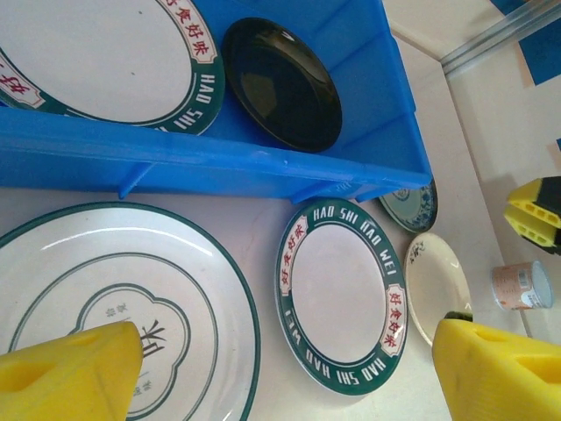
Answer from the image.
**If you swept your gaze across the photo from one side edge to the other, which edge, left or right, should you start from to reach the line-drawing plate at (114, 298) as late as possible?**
right

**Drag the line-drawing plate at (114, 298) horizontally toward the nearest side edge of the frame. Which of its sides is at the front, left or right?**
left

